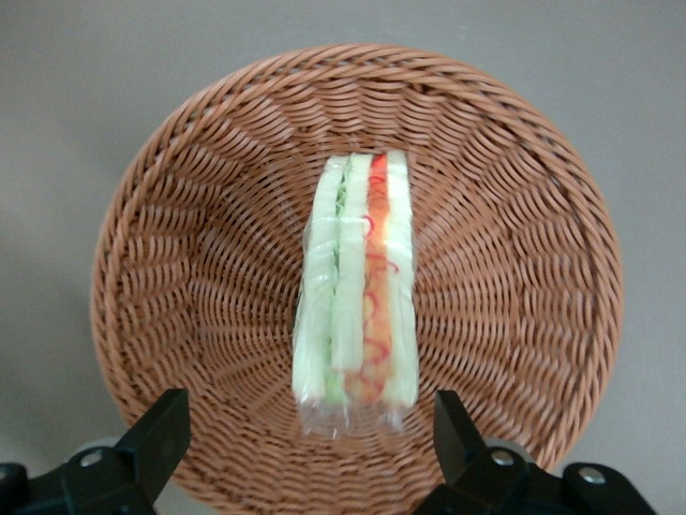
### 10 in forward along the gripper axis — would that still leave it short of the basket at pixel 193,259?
No.

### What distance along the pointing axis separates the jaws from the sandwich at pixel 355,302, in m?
About 0.016 m.

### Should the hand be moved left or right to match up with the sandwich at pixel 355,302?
Going by the photo, right.

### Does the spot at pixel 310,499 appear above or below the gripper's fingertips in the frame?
In the frame, the spot at pixel 310,499 is below the gripper's fingertips.

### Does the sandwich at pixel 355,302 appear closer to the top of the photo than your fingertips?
Yes.

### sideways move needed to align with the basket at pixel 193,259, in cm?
It comes to 8.6 cm to the left.

